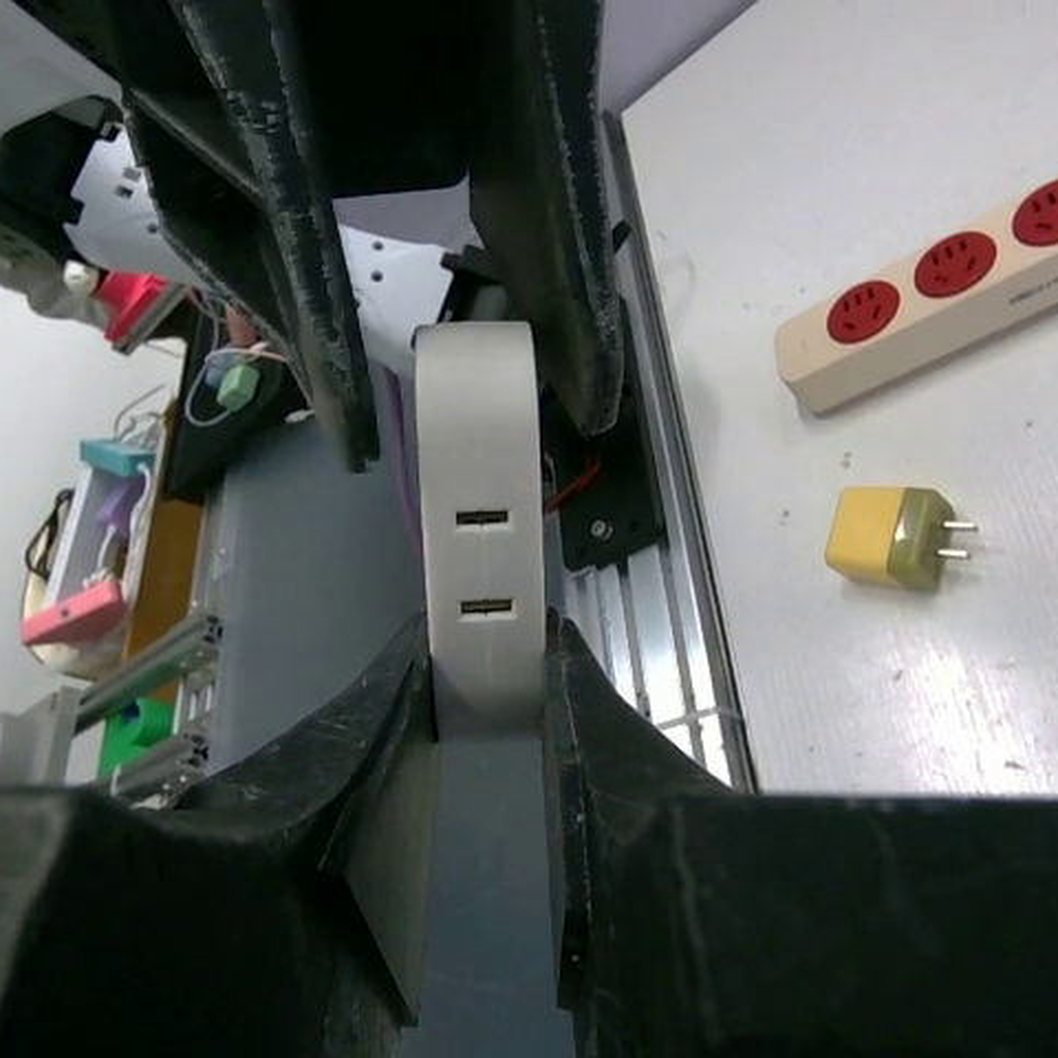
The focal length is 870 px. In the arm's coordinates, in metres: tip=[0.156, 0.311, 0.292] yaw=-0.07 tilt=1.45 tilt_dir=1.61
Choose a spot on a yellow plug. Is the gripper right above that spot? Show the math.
Yellow plug: pixel (889, 538)
Going straight down, the gripper lands at: (1014, 848)
Error right in the picture: about -0.010 m
Error up in the picture: about 0.128 m
Picture right, in the arm's axes = (cos(yaw), sin(yaw)) = (cos(-0.07), sin(-0.07)) = (0.998, -0.070)
Picture up, in the arm's axes = (-sin(yaw), cos(yaw)) = (0.070, 0.998)
Move = error right * picture right + error up * picture up = -0.010 * (0.998, -0.070) + 0.128 * (0.070, 0.998) = (-0.001, 0.128) m
Target = tip + move = (0.156, 0.311) + (-0.001, 0.128) = (0.155, 0.439) m
Distance to move = sqrt((-0.001)^2 + 0.128^2) = 0.128 m
Lined up (within 0.02 m)? 0.128 >= 0.02, so no
